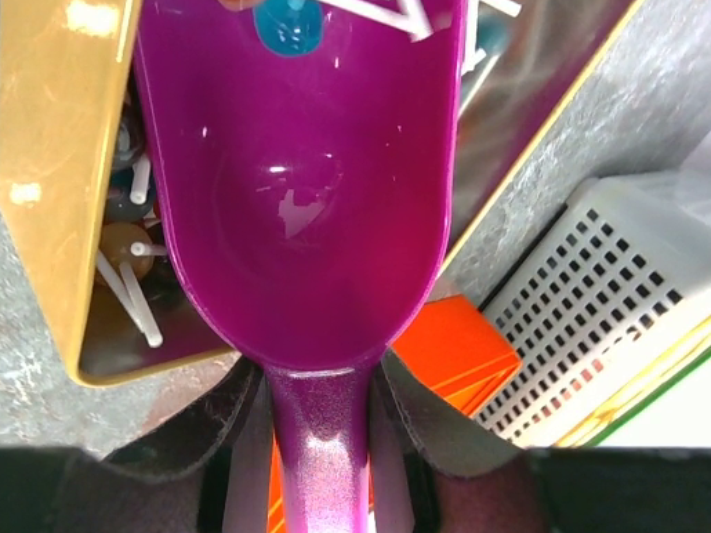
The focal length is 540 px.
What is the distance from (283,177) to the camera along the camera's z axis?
0.412ft

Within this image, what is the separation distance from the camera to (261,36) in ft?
0.39

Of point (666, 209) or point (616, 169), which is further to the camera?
point (616, 169)

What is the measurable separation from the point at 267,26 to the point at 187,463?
0.301 feet

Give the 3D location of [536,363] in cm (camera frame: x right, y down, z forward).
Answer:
(12.4, 6.7, 37.5)

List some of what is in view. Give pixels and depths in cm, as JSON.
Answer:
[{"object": "orange tin", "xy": [454, 352], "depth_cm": 32.0}, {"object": "purple scoop", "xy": [303, 200], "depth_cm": 12.7}]

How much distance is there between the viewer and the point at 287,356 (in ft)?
0.37

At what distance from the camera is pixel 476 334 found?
13.66 inches

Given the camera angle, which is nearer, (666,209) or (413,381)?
(413,381)

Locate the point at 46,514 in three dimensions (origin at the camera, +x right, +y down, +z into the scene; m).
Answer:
(-0.018, 0.015, 0.031)

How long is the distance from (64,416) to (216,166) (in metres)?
0.14

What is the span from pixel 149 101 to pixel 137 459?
67 mm

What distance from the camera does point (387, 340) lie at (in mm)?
117

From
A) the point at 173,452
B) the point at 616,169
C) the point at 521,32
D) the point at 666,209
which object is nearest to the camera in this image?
the point at 173,452

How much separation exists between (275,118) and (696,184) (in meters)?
0.40

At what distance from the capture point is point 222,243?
0.384 ft

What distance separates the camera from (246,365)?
0.12 m

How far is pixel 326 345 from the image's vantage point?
0.12 meters
